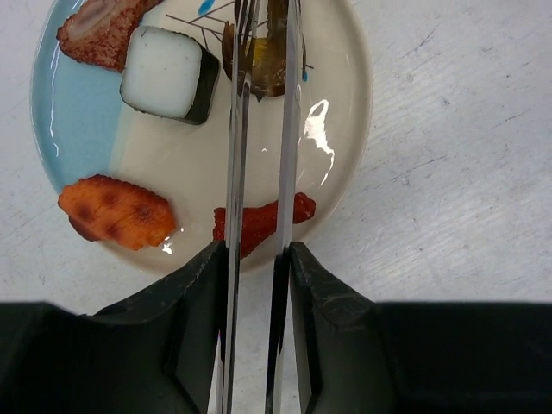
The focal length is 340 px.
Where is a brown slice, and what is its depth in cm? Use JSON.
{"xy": [108, 209], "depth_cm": 19.6}
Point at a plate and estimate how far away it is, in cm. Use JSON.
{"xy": [89, 134], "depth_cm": 21.6}
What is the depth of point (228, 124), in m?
0.197
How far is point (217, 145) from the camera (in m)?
0.201
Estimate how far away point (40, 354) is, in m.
0.039
